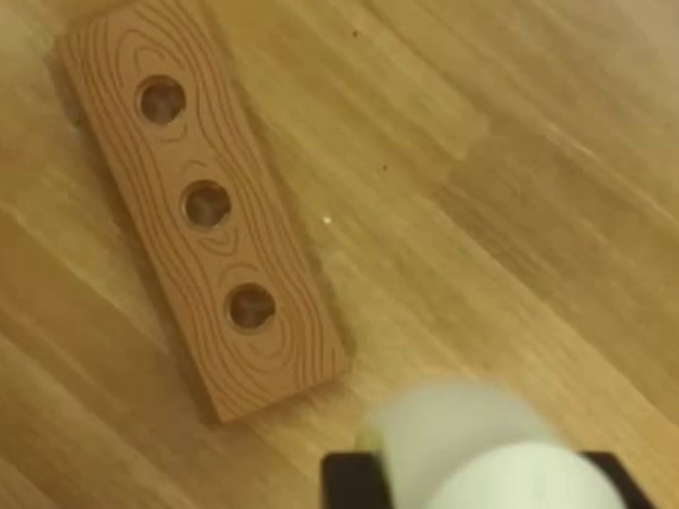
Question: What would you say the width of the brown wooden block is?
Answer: 0.040 m

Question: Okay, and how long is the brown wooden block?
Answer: 0.114 m

